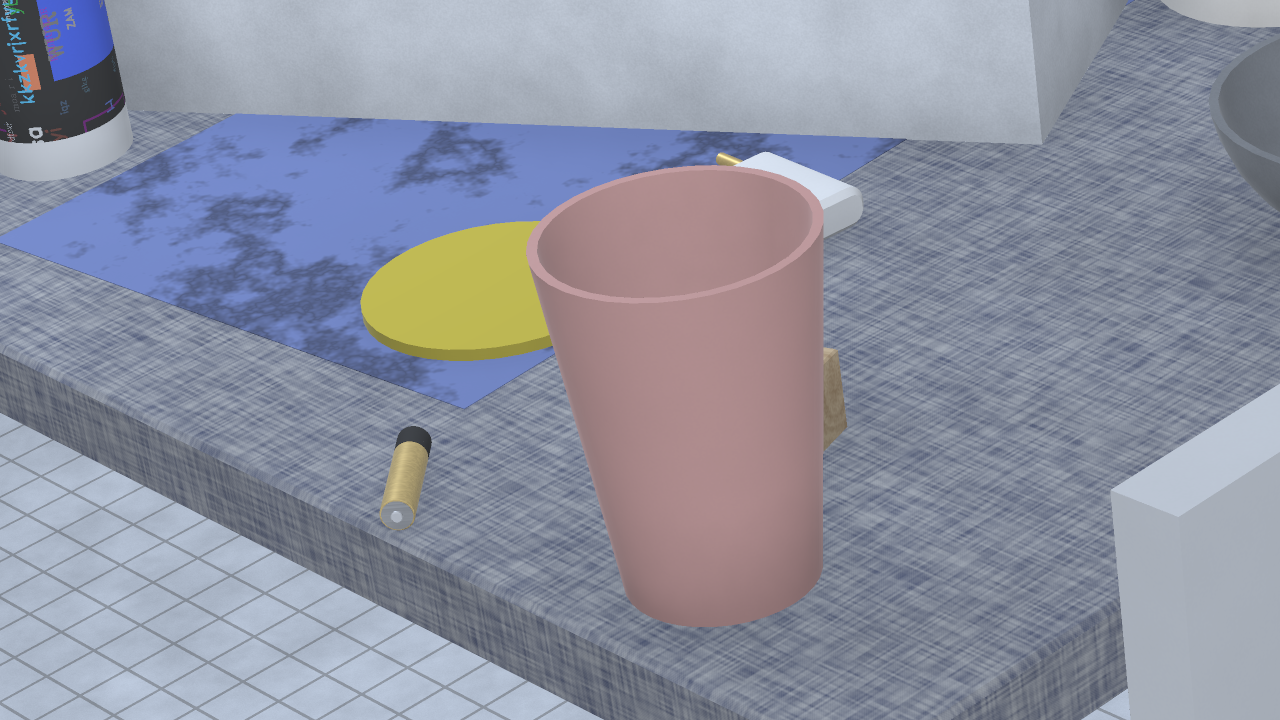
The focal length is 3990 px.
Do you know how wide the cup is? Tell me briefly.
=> I'd say 69 mm.
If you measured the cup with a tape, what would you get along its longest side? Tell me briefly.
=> That's around 125 mm.
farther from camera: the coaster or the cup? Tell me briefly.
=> It would be the coaster.
